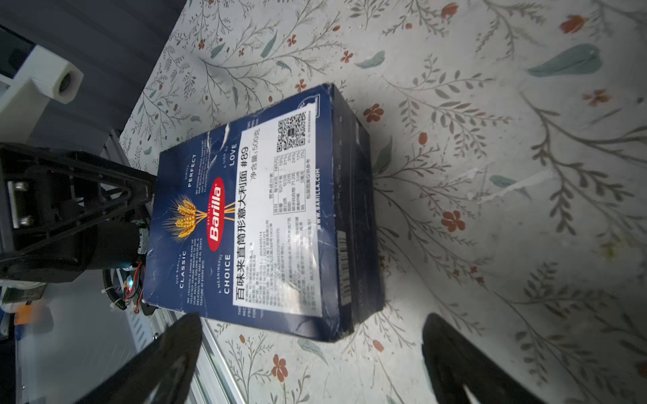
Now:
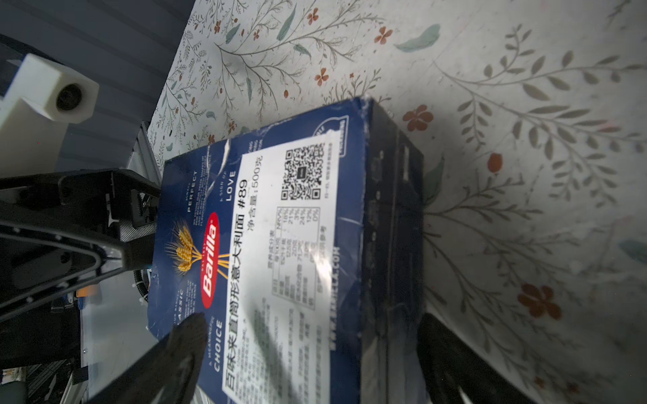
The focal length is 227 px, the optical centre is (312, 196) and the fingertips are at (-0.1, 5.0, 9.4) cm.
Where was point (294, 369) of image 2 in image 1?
[292, 256]
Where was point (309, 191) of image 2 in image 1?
[297, 141]
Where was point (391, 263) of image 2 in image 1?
[352, 186]
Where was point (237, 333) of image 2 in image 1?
[244, 255]
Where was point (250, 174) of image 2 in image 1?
[250, 142]
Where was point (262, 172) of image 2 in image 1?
[260, 139]
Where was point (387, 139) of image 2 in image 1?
[344, 111]
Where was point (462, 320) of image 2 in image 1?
[409, 245]
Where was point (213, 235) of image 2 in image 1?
[218, 194]
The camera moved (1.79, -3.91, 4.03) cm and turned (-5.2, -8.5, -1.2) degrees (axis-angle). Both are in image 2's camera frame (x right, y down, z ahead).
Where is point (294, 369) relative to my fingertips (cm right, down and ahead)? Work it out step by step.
In image 1: (292, 256)
Lens distortion: small
Without the rotation = (292, 256) rotated by (5.2, 8.5, 1.2) degrees = (325, 234)
Disparity in y = 234 - 369 = -135 px
Pixels from centre = 234 - 196 = 38 px
Depth = (focal length · move down - pixels from centre · move ahead) / disparity = (227 · (-3.91) - 38 · 4.03) / (-135) = (-887.57 - 153.14) / (-135) = -1040.71 / (-135) = 7.7 cm
Right of the camera ≈ -0.6 cm
Down from the camera ≈ 5.5 cm
Offset = (right, down, depth) - fingertips = (-0.6, 5.5, 7.7) - (-0.1, 5.0, 9.4) = (-0.5, 0.5, -1.7) cm
Would closing now pinch that exact spot? yes
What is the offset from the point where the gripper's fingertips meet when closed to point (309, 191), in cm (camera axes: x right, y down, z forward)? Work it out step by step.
In image 1: (297, 141)
Lens distortion: small
Without the rotation = (297, 141) rotated by (5.2, 8.5, 1.2) degrees = (332, 119)
Disparity in y = 119 - 191 = -72 px
Pixels from centre = 119 - 196 = -77 px
Depth = (focal length · move down - pixels from centre · move ahead) / disparity = (227 · (-3.91) - (-77) · 4.03) / (-72) = (-887.57 - (-310.31)) / (-72) = -577.26 / (-72) = 8.0 cm
Right of the camera = (x - centre x) · depth / focal length = (309 - 312) · 8.0 / 227 = -0.1 cm
Down from the camera = (y - centre y) · depth / focal length = (191 - 196) · 8.0 / 227 = -0.2 cm
Offset = (right, down, depth) - fingertips = (-0.1, -0.2, 8.0) - (-0.1, 5.0, 9.4) = (0.0, -5.2, -1.4) cm
Would closing now pinch that exact spot? no
